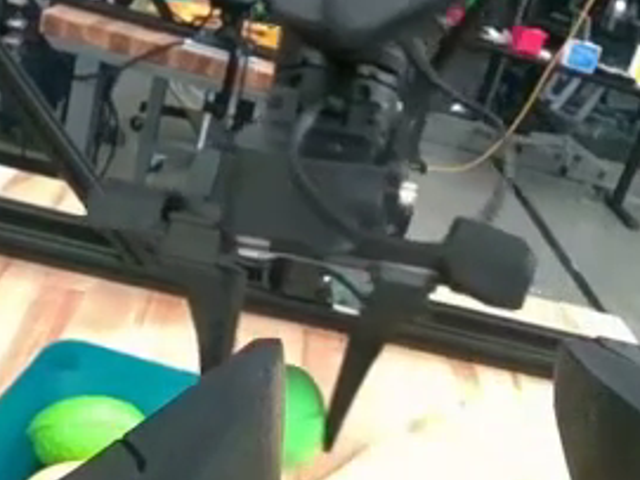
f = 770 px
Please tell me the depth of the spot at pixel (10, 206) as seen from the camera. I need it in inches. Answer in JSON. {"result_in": 28.2}
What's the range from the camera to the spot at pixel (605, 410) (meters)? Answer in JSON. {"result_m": 0.089}
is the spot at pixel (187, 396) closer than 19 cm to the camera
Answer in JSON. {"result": true}
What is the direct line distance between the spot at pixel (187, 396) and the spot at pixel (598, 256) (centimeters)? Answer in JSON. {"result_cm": 393.6}
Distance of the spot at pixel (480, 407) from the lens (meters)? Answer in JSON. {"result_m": 0.647}
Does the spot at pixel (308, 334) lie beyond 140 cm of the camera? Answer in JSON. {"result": false}
